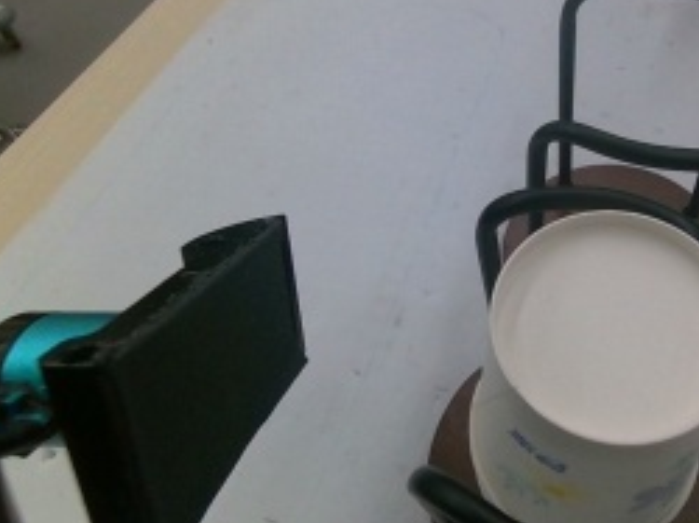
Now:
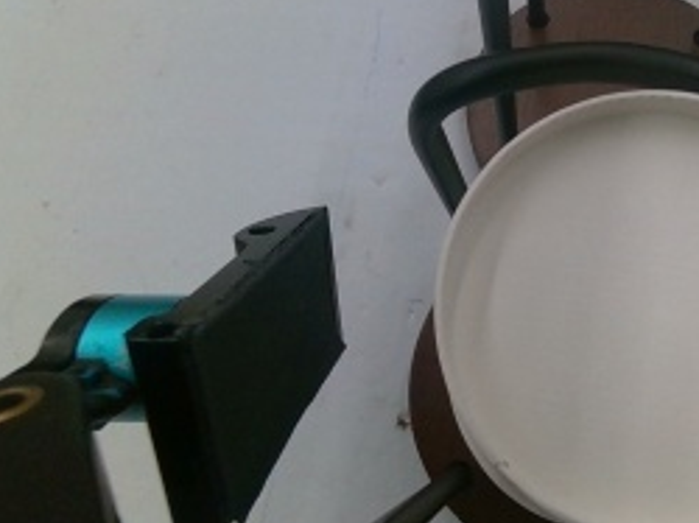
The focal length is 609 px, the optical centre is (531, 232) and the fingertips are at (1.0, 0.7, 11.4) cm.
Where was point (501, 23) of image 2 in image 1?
[540, 180]
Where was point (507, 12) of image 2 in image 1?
[544, 176]
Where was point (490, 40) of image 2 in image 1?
[531, 184]
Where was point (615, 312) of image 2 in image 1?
[590, 336]
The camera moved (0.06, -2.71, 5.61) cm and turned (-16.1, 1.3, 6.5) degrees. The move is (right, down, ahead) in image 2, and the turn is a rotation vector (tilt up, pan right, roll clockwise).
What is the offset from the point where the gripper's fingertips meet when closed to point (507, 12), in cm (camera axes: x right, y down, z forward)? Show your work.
Match in image 1: (544, 176)
Lens distortion: small, but the point shifts too little to triangulate reliably
Depth: about 12.8 cm
Right of the camera = (x - centre x) * depth / focal length = (507 - 531) * 12.8 / 609 = -0.5 cm
Down from the camera = (y - centre y) * depth / focal length = (12 - 232) * 12.8 / 609 = -4.6 cm
From the fingertips = (right, down, depth) - fingertips = (-0.5, -4.6, 12.8) - (1.0, 0.7, 11.4) = (-1.5, -5.3, 1.4) cm
Between the fingers? no
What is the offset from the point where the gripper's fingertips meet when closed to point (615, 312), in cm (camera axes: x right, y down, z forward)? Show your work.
Match in image 1: (590, 336)
Lens distortion: small
Corrected for the turn = (590, 336) rotated by (16.1, -1.3, -6.5) degrees = (577, 157)
Shift in y = 157 - 312 = -155 px
Pixels from centre = 157 - 232 = -75 px
Depth = (focal length * move down - pixels from centre * move ahead) / shift = (609 * (-2.71) - (-75) * 5.61) / (-155) = (-1650.39 - (-420.75)) / (-155) = -1229.64 / (-155) = 7.9 cm
Right of the camera = (x - centre x) * depth / focal length = (615 - 531) * 7.9 / 609 = 1.1 cm
Down from the camera = (y - centre y) * depth / focal length = (312 - 232) * 7.9 / 609 = 1.0 cm
From the fingertips = (right, down, depth) - fingertips = (1.1, 1.0, 7.9) - (1.0, 0.7, 11.4) = (0.1, 0.3, -3.5) cm
Between the fingers? maybe
